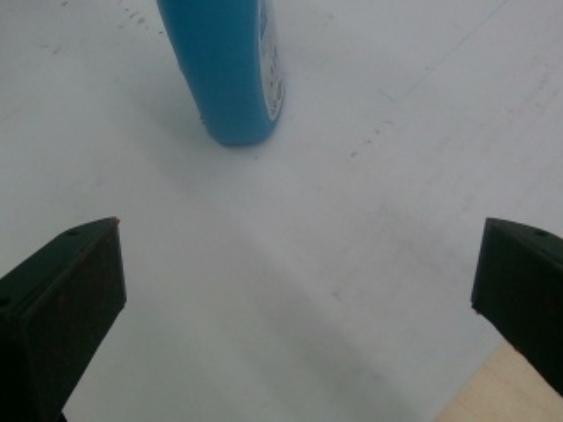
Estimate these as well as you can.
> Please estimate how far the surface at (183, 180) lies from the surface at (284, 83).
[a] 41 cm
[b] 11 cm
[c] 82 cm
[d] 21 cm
[b] 11 cm
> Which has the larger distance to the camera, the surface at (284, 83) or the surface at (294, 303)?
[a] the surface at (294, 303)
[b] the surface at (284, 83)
[b] the surface at (284, 83)
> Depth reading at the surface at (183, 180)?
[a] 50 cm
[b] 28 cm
[b] 28 cm
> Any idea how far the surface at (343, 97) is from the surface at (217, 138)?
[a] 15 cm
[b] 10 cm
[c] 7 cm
[b] 10 cm
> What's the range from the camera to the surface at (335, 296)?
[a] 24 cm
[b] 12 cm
[a] 24 cm
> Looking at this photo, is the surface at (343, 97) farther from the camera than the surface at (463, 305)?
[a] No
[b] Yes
[b] Yes
